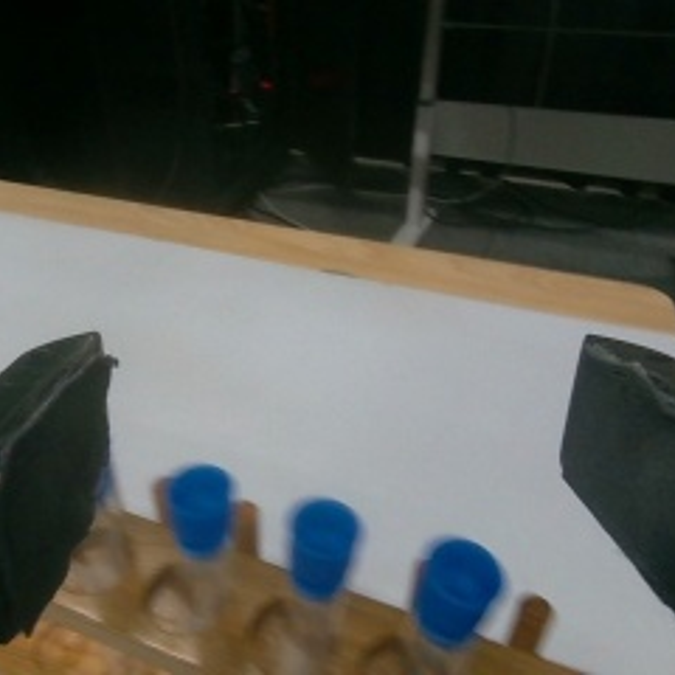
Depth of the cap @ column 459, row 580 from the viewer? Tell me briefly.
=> Looking through the camera, the cap @ column 459, row 580 is about 12.2 centimetres away.
